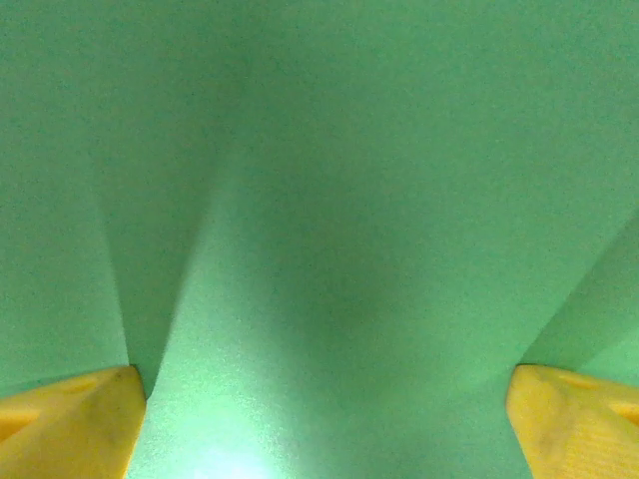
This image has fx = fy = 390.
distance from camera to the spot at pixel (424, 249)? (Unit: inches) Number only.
3.1

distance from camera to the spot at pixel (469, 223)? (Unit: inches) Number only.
3.0

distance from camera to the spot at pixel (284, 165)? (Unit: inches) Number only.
2.9

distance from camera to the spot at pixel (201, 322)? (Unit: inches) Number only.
3.4

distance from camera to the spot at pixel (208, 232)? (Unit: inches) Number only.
3.1

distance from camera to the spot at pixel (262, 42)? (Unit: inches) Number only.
2.6

